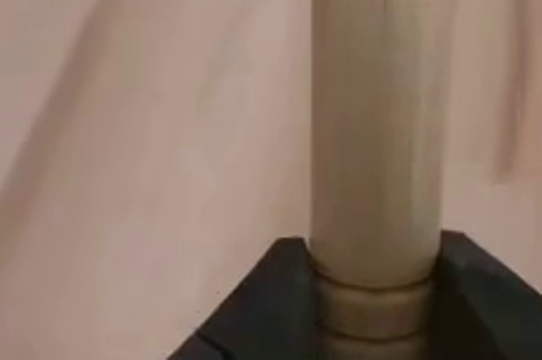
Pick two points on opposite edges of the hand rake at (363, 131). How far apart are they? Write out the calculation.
Physical span ≈ 1.6 cm
Edge pixels: (312, 131), (442, 133)
Apparent span = √((442 - 312)² + (133 - 131)²) = 130 px
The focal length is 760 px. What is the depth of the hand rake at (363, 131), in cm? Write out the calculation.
Depth = focal length × physical span / apparent span = 760 × 1.6 / 130 = 9.4 cm
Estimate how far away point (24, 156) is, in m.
0.333
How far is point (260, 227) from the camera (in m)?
0.334
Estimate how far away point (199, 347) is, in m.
0.071
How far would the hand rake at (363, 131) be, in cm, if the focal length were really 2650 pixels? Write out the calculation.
Depth = focal length × physical span / apparent span = 2650 × 1.6 / 130 = 32.6 cm
